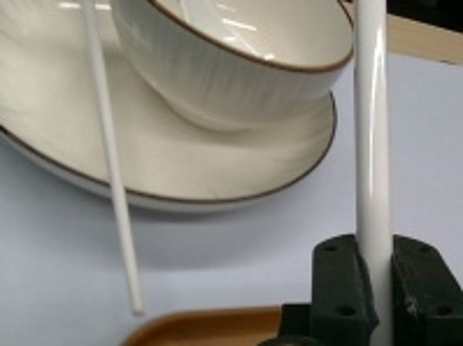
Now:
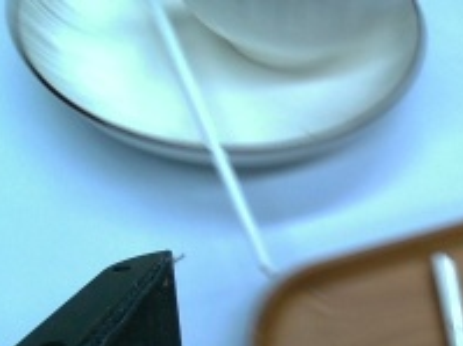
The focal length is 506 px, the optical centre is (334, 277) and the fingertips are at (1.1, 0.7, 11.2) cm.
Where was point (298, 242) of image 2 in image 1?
[179, 294]
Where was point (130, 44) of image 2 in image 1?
[58, 65]
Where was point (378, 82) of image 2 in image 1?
[285, 161]
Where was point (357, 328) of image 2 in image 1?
out of view
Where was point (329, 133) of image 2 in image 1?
[228, 198]
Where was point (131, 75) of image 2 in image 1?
[52, 95]
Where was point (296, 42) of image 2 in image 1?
[218, 107]
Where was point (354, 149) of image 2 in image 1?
[250, 216]
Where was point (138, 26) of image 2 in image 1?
[71, 49]
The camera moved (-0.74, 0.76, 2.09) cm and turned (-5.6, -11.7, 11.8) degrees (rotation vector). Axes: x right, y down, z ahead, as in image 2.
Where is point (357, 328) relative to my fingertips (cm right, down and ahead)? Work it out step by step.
Match in image 1: out of view, so can't triangulate
Depth by eye ≈ 18.8 cm
Right of the camera = (x - centre x) × depth / focal length = (357 - 334) × 18.8 / 506 = 0.9 cm
Down from the camera = (y - centre y) × depth / focal length = (328 - 277) × 18.8 / 506 = 1.9 cm
From the fingertips = (right, down, depth) - fingertips = (0.9, 1.9, 18.8) - (1.1, 0.7, 11.2) = (-0.2, 1.2, 7.6) cm
Would the fingertips close on that exact spot? no
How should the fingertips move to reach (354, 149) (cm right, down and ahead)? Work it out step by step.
Match in image 1: (250, 216)
Lens distortion: small
With the camera's turn undone = (250, 216) rotated by (5.6, 11.7, -11.8) degrees = (337, 175)
Shift in y = 175 - 149 = 26 px
Pixels from centre = 175 - 277 = -102 px
Depth = (focal length × move down - pixels from centre × move ahead) / shift = (506 × 0.76 - (-102) × 2.09) / 26 = (384.56 - (-213.18)) / 26 = 597.74 / 26 = 23.0 cm
Right of the camera = (x - centre x) × depth / focal length = (354 - 334) × 23.0 / 506 = 0.9 cm
Down from the camera = (y - centre y) × depth / focal length = (149 - 277) × 23.0 / 506 = -5.8 cm
From the fingertips = (right, down, depth) - fingertips = (0.9, -5.8, 23.0) - (1.1, 0.7, 11.2) = (-0.2, -6.5, 11.8) cm
Would the fingertips close on that exact spot? no
